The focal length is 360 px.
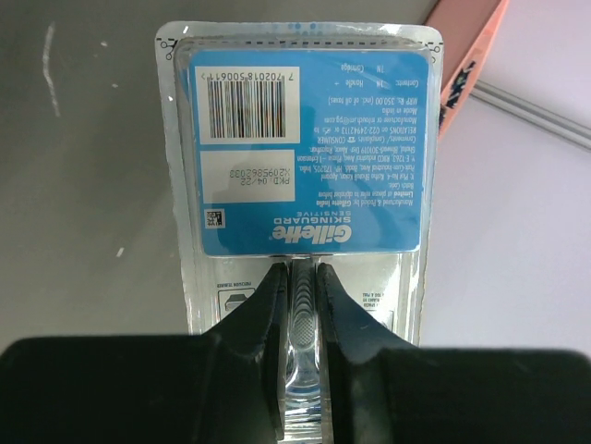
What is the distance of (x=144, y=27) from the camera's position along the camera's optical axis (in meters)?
0.182

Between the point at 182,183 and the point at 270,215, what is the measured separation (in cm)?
3.3

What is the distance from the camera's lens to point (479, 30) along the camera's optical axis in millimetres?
510

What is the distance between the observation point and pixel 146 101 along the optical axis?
20.7 centimetres

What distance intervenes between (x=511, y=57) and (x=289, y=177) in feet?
2.488

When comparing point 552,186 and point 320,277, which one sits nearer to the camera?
point 320,277

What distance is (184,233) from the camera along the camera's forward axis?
5.16 inches

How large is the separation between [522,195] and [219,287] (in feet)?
2.619

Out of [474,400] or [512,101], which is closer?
[474,400]

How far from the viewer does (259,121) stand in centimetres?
11.8

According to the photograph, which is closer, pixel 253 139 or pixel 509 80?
pixel 253 139

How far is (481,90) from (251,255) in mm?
850

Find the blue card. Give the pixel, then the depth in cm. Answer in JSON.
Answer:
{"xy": [305, 148], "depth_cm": 12.0}

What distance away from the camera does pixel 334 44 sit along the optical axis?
0.115 metres

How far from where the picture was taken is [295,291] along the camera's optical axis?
5.14 inches

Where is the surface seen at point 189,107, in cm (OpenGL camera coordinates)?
(-3.6, 3.8, -11.8)

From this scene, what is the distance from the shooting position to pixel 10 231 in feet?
0.596

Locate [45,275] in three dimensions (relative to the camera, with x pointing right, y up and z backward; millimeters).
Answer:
(-153, -32, -215)
